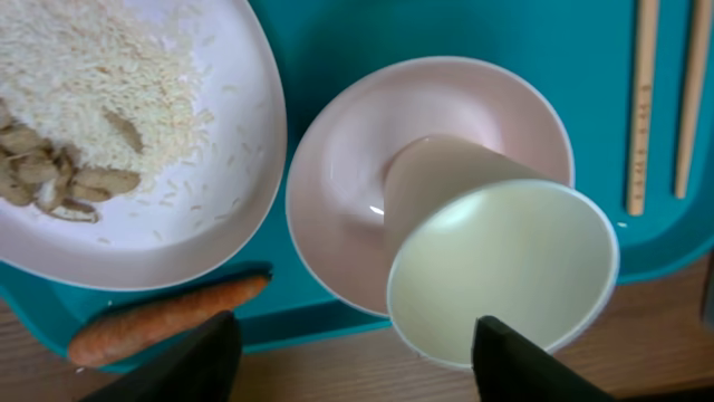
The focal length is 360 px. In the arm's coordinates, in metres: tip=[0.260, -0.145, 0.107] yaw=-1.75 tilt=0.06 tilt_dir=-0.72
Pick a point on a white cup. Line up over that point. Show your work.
White cup: at (502, 240)
Going straight down, the gripper lands at: (349, 186)
Gap right in the image ≈ 0.069 m
Gap up in the image ≈ -0.012 m
Image right, in the arm's axes = (cos(yaw), sin(yaw)) = (cos(-1.75), sin(-1.75)) = (-0.178, -0.984)
Image up, in the arm's axes = (-sin(yaw), cos(yaw)) = (0.984, -0.178)
Move = gap right * image right + gap up * image up = 0.069 * (-0.178, -0.984) + (-0.012) * (0.984, -0.178) = (-0.024, -0.066) m
New position = tip + move = (0.260, -0.145) + (-0.024, -0.066) = (0.236, -0.211) m
Distance to move = sqrt((-0.024)^2 + (-0.066)^2) = 0.070 m
Lined up already (within 0.02 m)? 0.070 >= 0.02, so no
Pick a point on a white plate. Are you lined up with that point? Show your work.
White plate: at (162, 239)
Going straight down, the gripper lands at: (349, 186)
Gap right in the image ≈ -0.106 m
Gap up in the image ≈ -0.032 m
Image right, in the arm's axes = (cos(yaw), sin(yaw)) = (cos(-1.75), sin(-1.75)) = (-0.178, -0.984)
Image up, in the arm's axes = (-sin(yaw), cos(yaw)) = (0.984, -0.178)
Move = gap right * image right + gap up * image up = -0.106 * (-0.178, -0.984) + (-0.032) * (0.984, -0.178) = (-0.013, 0.110) m
New position = tip + move = (0.260, -0.145) + (-0.013, 0.110) = (0.247, -0.035) m
Distance to move = sqrt((-0.013)^2 + 0.110^2) = 0.111 m
Lined up (within 0.02 m)? 0.111 >= 0.02, so no
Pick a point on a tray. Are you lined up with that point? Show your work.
Tray: at (559, 40)
Going straight down, the gripper lands at: (349, 186)
Gap right in the image ≈ 0.098 m
Gap up in the image ≈ 0.073 m
Image right, in the arm's axes = (cos(yaw), sin(yaw)) = (cos(-1.75), sin(-1.75)) = (-0.178, -0.984)
Image up, in the arm's axes = (-sin(yaw), cos(yaw)) = (0.984, -0.178)
Move = gap right * image right + gap up * image up = 0.098 * (-0.178, -0.984) + 0.073 * (0.984, -0.178) = (0.054, -0.109) m
New position = tip + move = (0.260, -0.145) + (0.054, -0.109) = (0.314, -0.254) m
Distance to move = sqrt(0.054^2 + (-0.109)^2) = 0.122 m
Lined up (within 0.02 m)? 0.122 >= 0.02, so no
